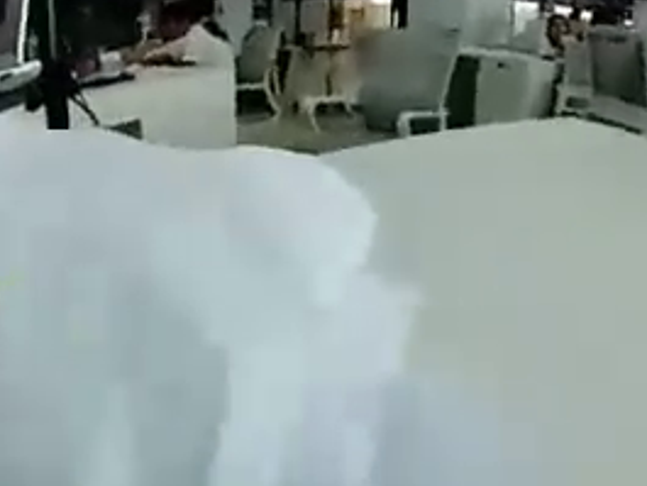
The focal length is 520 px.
Input: Say how far the surface at x=443, y=120 is from the surface at x=518, y=62. (in cm) Number only.
Output: 146.3
Input: At what distance from the camera does the surface at x=555, y=147 appear in cm? Number only.
Output: 64.0
Input: What is the depth value of the surface at x=601, y=199 in cm? Number only.
Output: 45.2
Input: Is the surface at x=369, y=111 more than 100 centimeters from where the picture was taken?
Output: Yes.
Input: So how far away from us is the surface at x=438, y=296 in this picture in cm? Number only.
Output: 28.7
Input: The surface at x=372, y=435 and the surface at x=518, y=62: which is further from the camera?
Output: surface at x=518, y=62
Input: how far away is the surface at x=443, y=120 from the camera in this shot
(in cm) Number only.
Output: 204.3
Input: If I drew a straight line from the surface at x=555, y=147 to the surface at x=601, y=199, how long would it be in cm? Number only.
Output: 21.1
